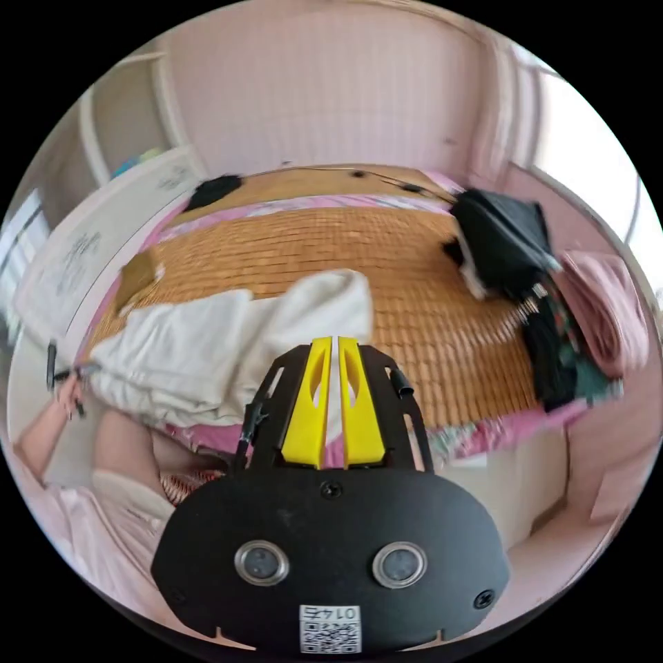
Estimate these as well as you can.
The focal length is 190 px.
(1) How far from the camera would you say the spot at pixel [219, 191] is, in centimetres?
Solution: roughly 112.1cm
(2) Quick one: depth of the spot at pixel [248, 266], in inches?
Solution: roughly 21.7in
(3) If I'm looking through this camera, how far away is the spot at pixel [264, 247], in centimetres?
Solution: roughly 60.4cm
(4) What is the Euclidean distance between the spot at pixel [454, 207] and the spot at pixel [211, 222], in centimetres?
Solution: roughly 112.6cm
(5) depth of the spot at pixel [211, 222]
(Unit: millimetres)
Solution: roughly 834mm
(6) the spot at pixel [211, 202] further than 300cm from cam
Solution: no
